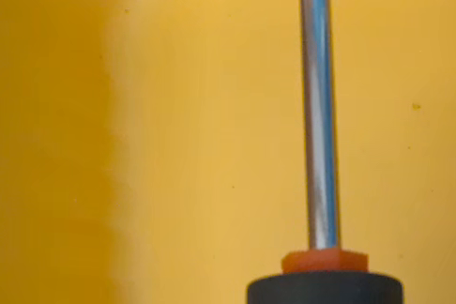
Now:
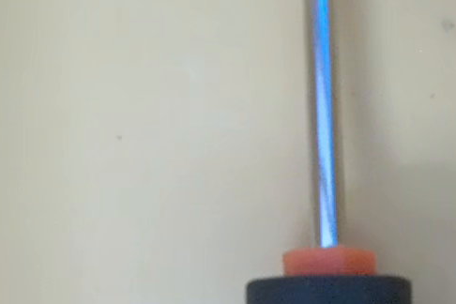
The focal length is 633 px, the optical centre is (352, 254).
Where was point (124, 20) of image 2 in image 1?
[234, 122]
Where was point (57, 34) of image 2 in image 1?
[198, 133]
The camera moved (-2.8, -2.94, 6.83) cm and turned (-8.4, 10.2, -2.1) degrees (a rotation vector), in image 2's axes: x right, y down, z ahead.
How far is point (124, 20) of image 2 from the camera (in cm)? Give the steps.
In image 1: (234, 122)
Lens distortion: small, but non-square pixels can throw off triangulation
Depth by eye ≈ 11.2 cm
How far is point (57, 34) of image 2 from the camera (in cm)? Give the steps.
In image 1: (198, 133)
Lens distortion: small, but non-square pixels can throw off triangulation
Depth by eye ≈ 11.3 cm
